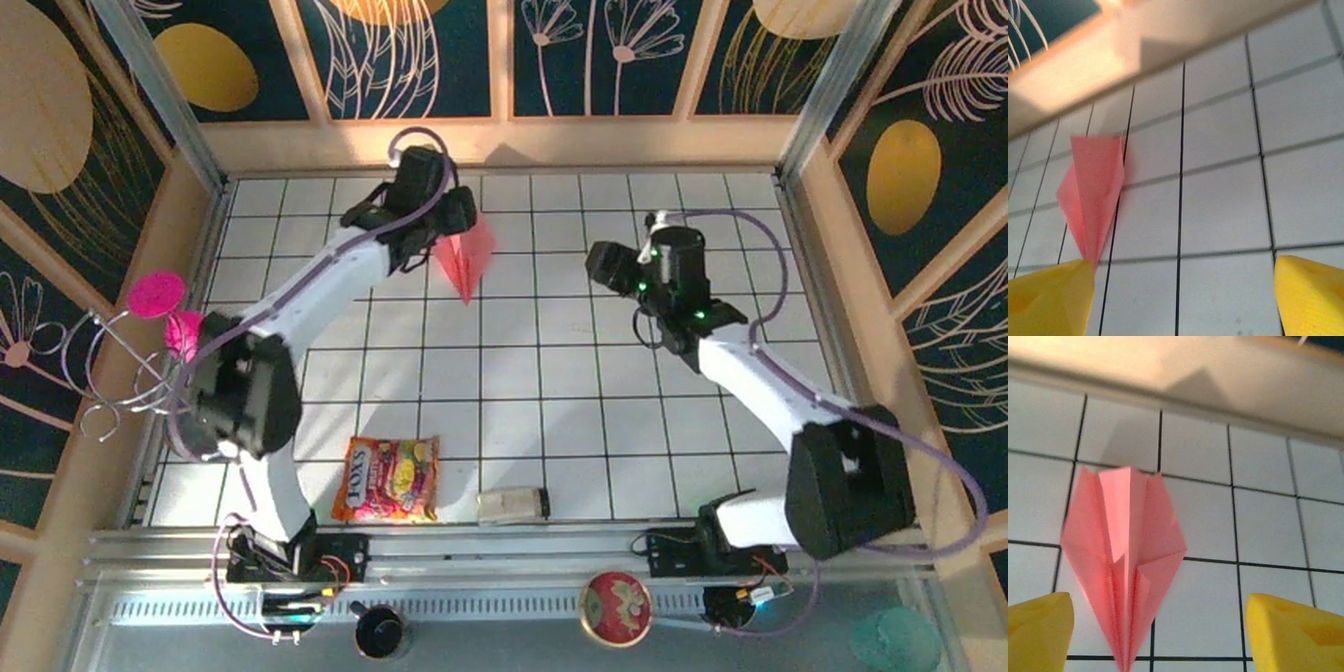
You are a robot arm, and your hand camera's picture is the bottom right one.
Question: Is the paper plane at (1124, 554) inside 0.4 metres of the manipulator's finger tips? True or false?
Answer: True

